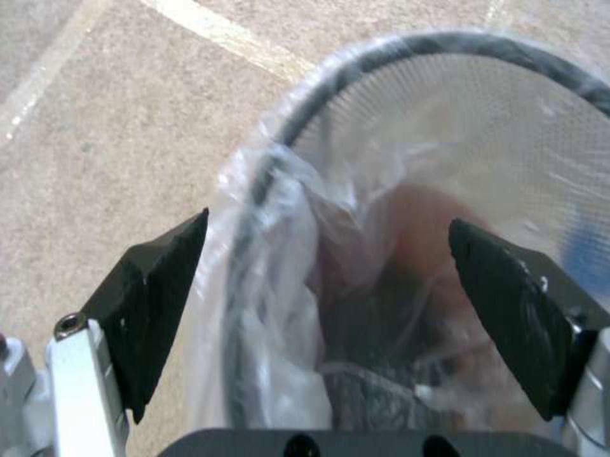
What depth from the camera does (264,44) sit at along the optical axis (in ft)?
1.65

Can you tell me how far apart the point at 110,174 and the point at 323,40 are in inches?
14.21

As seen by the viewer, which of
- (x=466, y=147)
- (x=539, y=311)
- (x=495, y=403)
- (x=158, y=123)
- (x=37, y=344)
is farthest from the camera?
(x=158, y=123)

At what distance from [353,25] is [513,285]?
49.7cm

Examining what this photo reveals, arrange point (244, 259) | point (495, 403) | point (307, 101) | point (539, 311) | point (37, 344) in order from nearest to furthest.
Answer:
point (539, 311) < point (244, 259) < point (307, 101) < point (495, 403) < point (37, 344)

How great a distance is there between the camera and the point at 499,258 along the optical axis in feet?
0.34

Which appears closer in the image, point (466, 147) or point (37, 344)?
point (466, 147)

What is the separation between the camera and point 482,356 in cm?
25.8

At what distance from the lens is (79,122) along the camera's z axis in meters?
0.46

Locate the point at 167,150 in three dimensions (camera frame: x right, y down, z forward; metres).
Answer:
(-0.204, -0.086, 0.453)

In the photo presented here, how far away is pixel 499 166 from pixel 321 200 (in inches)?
4.98

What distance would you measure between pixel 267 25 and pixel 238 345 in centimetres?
48.3

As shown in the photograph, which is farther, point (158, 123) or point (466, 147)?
point (158, 123)

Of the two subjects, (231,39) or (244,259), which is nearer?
(244,259)

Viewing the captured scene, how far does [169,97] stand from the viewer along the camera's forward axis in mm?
476

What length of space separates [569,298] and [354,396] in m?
0.25

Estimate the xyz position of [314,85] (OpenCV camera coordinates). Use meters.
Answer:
(0.004, -0.057, 0.164)

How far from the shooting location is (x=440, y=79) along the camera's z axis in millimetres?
177

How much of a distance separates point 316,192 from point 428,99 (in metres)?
0.08

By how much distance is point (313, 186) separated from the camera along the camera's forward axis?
16.5 cm

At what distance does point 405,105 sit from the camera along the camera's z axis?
18.5cm

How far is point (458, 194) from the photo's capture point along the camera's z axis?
23.3cm

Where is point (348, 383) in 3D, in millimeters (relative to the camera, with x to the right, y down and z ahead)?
(41, 115, 306)
